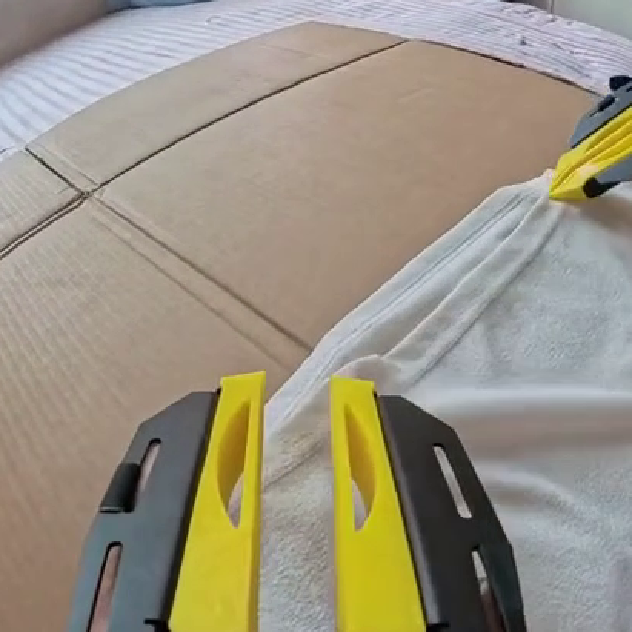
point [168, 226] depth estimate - 55.6 cm.
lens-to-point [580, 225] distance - 50.5 cm.
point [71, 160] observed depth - 72.8 cm.
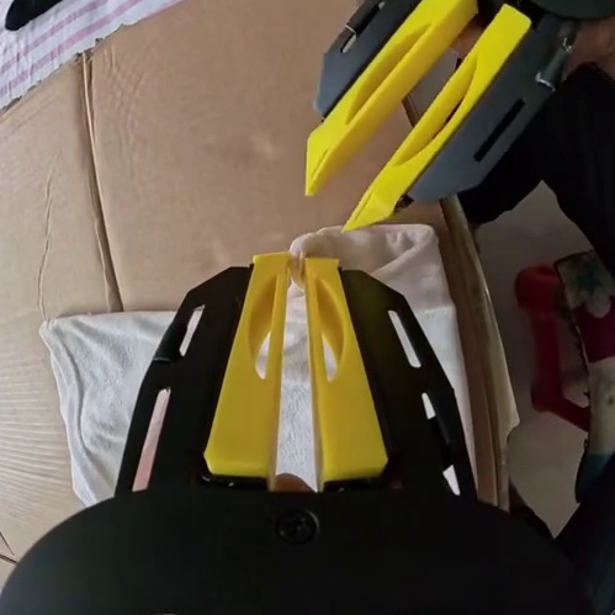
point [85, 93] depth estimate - 35.3 cm.
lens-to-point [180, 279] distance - 36.8 cm.
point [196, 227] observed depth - 35.8 cm.
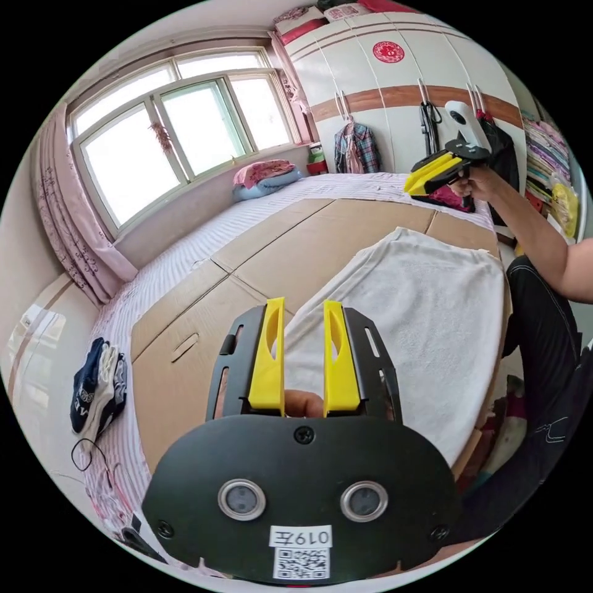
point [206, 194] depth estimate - 218.4 cm.
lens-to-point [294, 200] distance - 154.9 cm.
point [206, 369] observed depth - 47.1 cm.
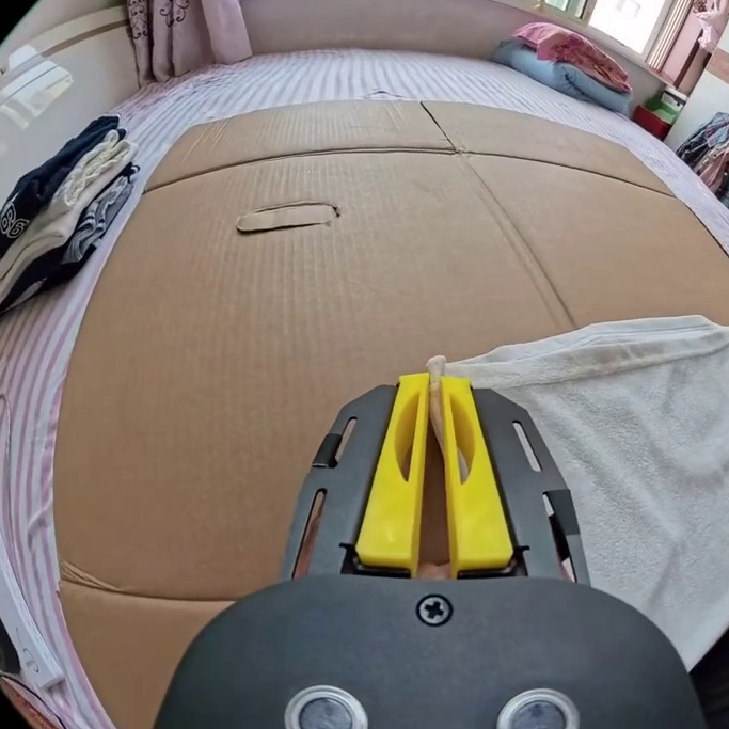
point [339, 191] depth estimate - 46.5 cm.
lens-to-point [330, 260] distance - 38.4 cm.
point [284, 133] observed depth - 58.7 cm.
